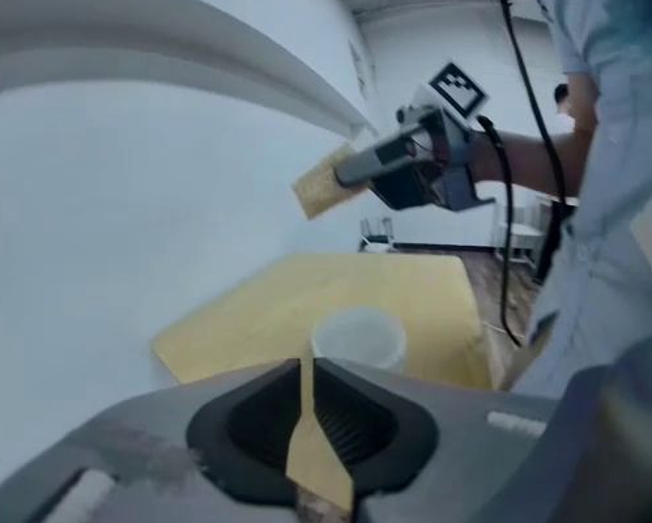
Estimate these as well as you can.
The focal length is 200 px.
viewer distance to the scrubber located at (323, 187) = 21 cm
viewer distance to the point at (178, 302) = 40 cm
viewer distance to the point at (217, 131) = 45 cm
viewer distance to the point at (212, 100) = 41 cm
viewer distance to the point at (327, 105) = 104 cm
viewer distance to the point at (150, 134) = 29 cm
